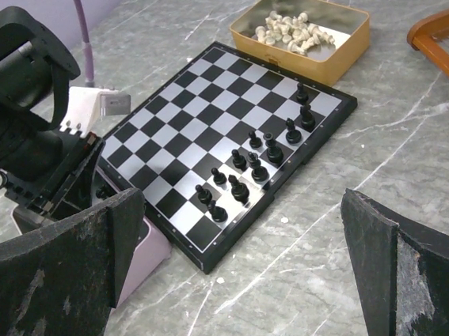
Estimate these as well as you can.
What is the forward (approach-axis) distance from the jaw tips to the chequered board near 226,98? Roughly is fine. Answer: Looks like 31 centimeters.
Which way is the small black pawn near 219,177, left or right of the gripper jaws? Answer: Should be left.
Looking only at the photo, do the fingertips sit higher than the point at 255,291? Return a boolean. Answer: True.
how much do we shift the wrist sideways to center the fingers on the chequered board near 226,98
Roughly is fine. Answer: From here, 4 centimeters left.
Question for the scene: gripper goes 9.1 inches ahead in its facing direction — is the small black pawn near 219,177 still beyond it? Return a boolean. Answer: False
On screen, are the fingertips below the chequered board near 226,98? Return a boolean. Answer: True.
